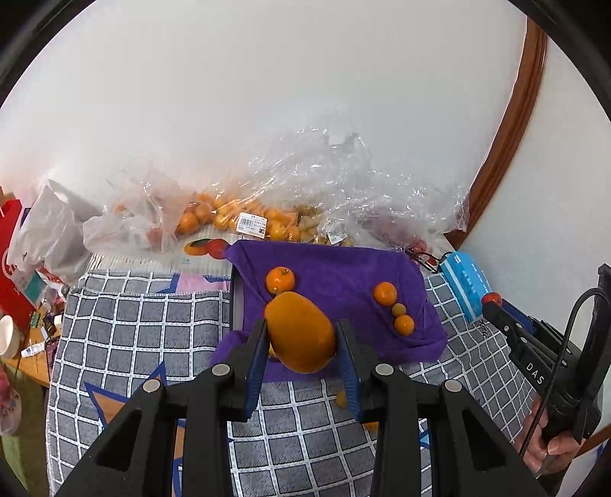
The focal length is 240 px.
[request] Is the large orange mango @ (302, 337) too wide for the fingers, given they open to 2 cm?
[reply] Yes
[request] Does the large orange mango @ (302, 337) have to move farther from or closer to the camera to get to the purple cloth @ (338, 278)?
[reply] Farther
